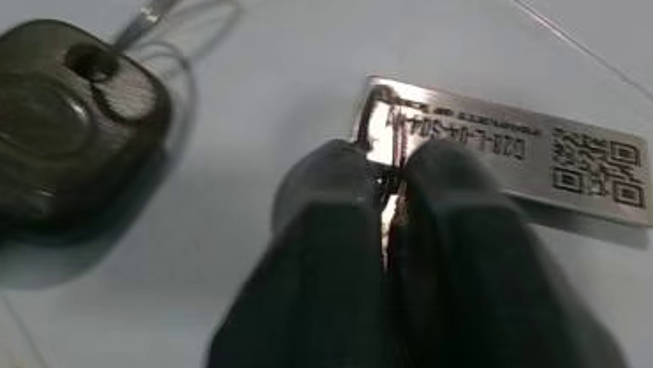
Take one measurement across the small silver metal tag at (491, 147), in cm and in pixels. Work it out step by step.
Actual span ~ 4.8 cm
Edge pixels: (359, 116), (652, 185)
Apparent span = sqrt((652 - 359)**2 + (185 - 116)**2) = 301 px
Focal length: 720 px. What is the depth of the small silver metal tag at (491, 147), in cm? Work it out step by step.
Distance = focal length * actual span / apparent span = 720 * 4.8 / 301 = 11.5 cm
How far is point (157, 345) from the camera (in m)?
0.10
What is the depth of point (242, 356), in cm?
7.1
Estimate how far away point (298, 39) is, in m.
0.13
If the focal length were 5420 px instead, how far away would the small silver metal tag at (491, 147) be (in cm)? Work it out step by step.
Distance = focal length * actual span / apparent span = 5420 * 4.8 / 301 = 86.4 cm
